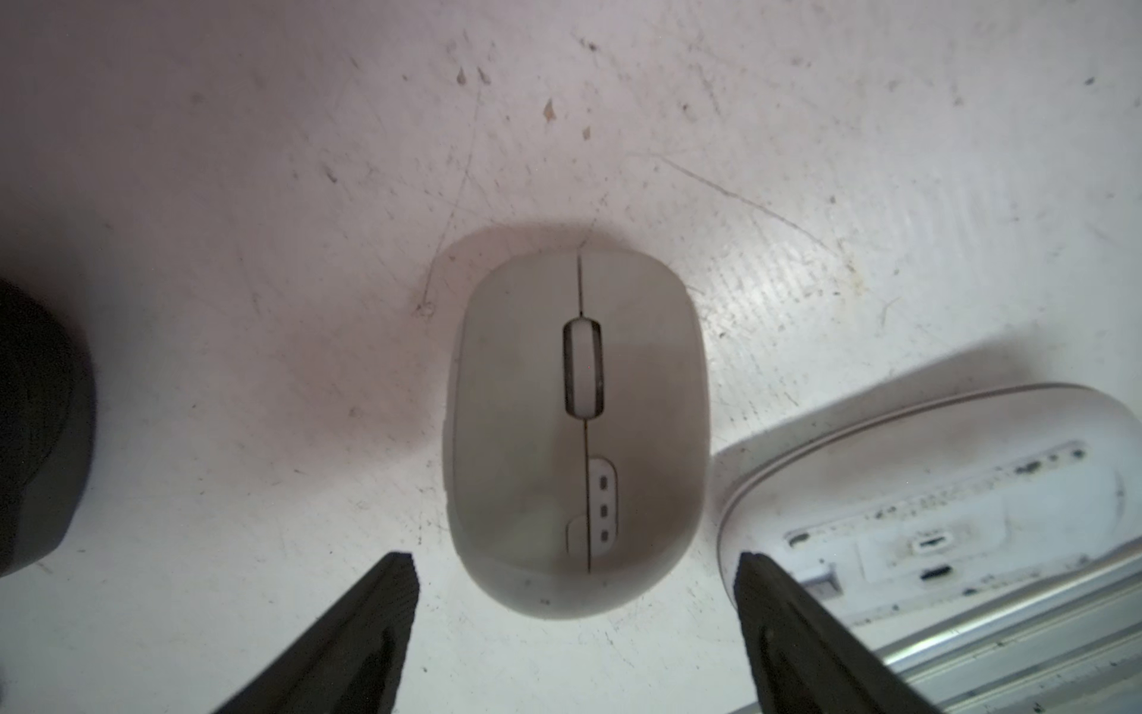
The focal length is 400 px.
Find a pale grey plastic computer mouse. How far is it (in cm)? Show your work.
Location: (577, 429)
Edge pixels: (577, 251), (577, 616)
Apparent span = 616 − 251 = 365 px
Real span ≈ 7.9 cm
Distance = focal length × real span ÷ apparent span = 400 × 7.9 ÷ 365 = 8.7 cm
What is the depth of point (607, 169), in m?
0.095
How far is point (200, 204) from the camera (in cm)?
9.6
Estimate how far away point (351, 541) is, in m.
0.134
